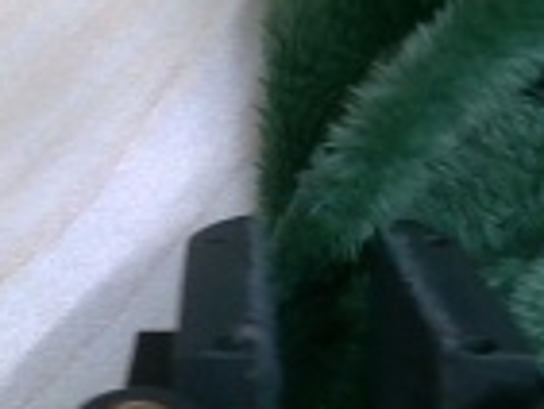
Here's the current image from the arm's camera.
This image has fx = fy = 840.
As the crow flies, the surface at (117, 248) to the surface at (461, 179) is 1.9 inches.
The distance between the camera and the surface at (341, 272) comes out to 3.7 inches.
The real-world distance between the surface at (179, 67) and the surface at (79, 245) is approximately 1.3 inches.
From the look of it, the surface at (117, 248) is 4.6 inches from the camera.
Seen from the camera, the surface at (106, 48) lies at a depth of 5.2 inches.
The z-distance from the camera to the surface at (252, 190) is 4.9 inches.
In the depth comparison of the surface at (179, 67) and the surface at (461, 179), the closer one is the surface at (461, 179).
In this image, the depth of the surface at (79, 245) is roughly 4.6 inches.
